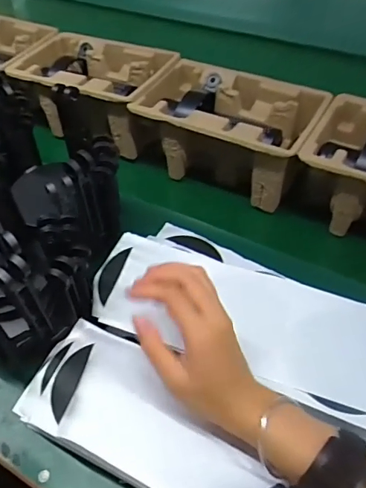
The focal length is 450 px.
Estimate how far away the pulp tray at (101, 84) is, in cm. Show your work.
Edges: (5, 71), (178, 54)
Real size ≈ 26.8 cm
Apparent size = sqrt((178 - 5)^2 + (71 - 54)^2) = 174 px
Depth = focal length * real size / apparent size = 450 * 26.8 / 174 = 69.3 cm
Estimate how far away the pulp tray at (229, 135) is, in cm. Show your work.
Edges: (127, 104), (297, 164)
Real size ≈ 24.6 cm
Apparent size = sqrt((297 - 127)^2 + (164 - 104)^2) = 180 px
Depth = focal length * real size / apparent size = 450 * 24.6 / 180 = 61.5 cm
